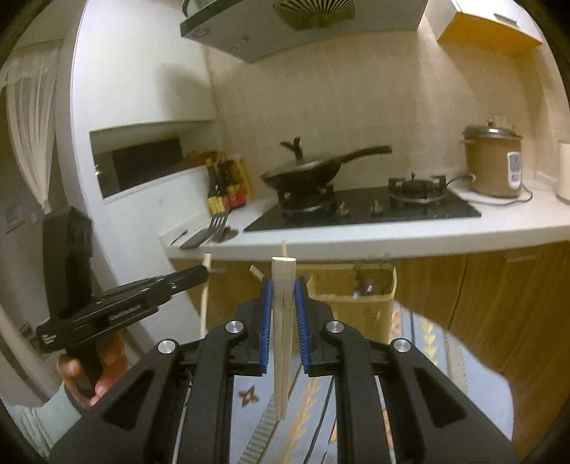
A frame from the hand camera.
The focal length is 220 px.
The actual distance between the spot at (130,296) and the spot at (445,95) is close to 47.1 inches.
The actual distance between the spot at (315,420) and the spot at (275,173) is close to 26.7 inches.
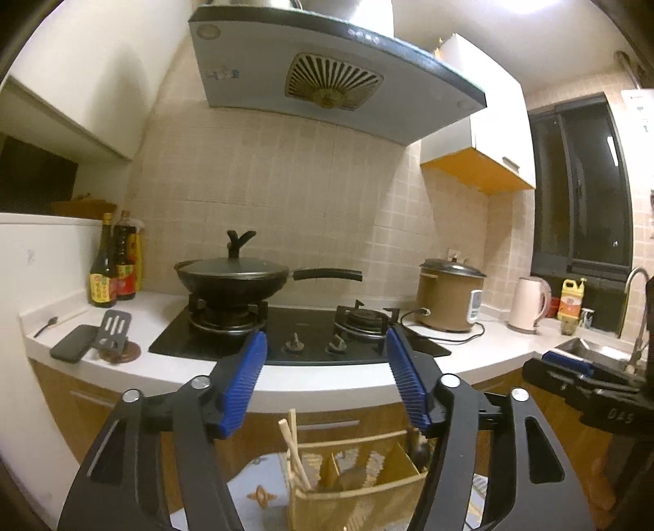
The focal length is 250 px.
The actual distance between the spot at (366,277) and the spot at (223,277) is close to 26.6 inches.
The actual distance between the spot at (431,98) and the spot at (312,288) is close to 32.8 inches.
